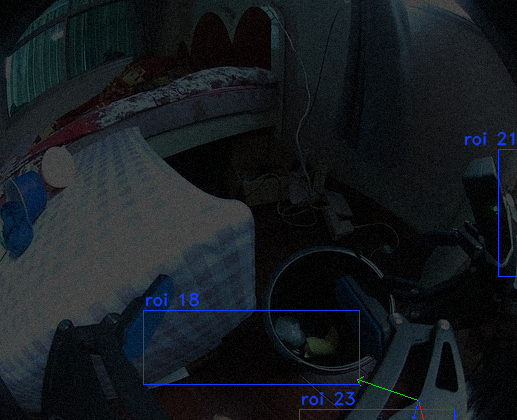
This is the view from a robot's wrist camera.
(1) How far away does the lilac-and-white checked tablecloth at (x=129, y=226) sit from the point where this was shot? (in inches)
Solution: 5.4
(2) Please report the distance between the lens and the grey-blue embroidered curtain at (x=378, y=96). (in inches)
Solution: 15.7
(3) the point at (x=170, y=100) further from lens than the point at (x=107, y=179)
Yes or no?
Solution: Yes
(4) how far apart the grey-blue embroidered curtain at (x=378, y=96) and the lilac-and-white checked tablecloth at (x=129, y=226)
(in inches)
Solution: 25.1
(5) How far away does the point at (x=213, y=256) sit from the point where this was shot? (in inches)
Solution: 6.0
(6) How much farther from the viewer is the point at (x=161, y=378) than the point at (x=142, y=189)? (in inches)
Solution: 4.0
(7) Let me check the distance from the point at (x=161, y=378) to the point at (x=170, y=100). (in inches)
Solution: 30.9
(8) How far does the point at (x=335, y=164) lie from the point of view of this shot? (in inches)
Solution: 32.8
